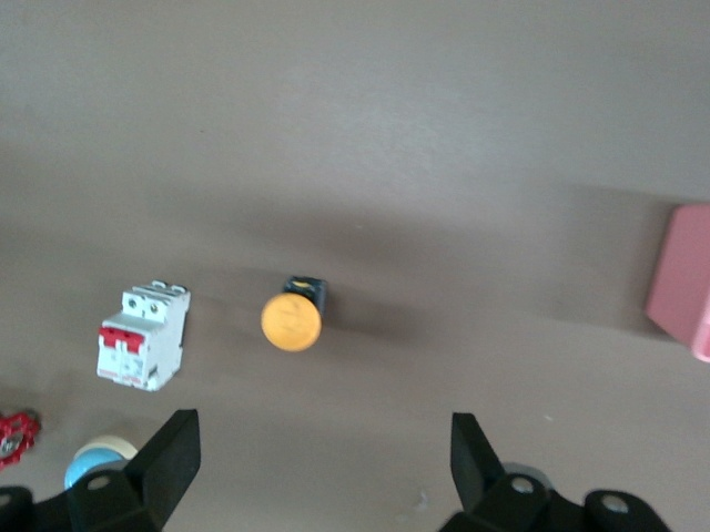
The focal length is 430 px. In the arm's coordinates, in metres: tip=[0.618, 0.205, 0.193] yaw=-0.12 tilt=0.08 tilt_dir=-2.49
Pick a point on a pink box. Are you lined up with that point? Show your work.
Pink box: at (686, 283)
Where the gripper would land: (356, 296)
Gap right in the image: about 0.239 m
Gap up in the image: about 0.020 m
Image right, in the arm's axes = (cos(yaw), sin(yaw)) = (cos(-0.12), sin(-0.12)) = (0.993, -0.120)
Image up, in the arm's axes = (-sin(yaw), cos(yaw)) = (0.120, 0.993)
Move = gap right * image right + gap up * image up = 0.239 * (0.993, -0.120) + 0.020 * (0.120, 0.993) = (0.240, -0.009) m
Target = tip + move = (0.618, 0.205) + (0.240, -0.009) = (0.858, 0.196) m
Distance to move = sqrt(0.240^2 + (-0.009)^2) = 0.240 m
Lined up (within 0.02 m)? 0.240 >= 0.02, so no
